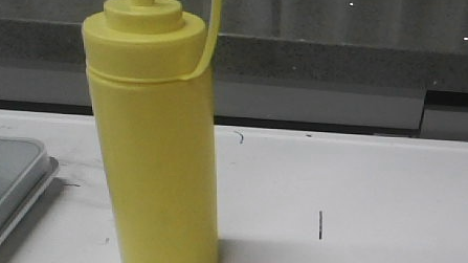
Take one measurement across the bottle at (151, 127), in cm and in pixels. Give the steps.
Physical span ≈ 6.0 cm
Endpoints: (98, 127), (213, 129)
Span in the image = sqrt((213 - 98)^2 + (129 - 127)^2) = 115 px
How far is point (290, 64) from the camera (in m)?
0.496
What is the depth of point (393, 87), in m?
0.515
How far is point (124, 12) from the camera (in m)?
0.238
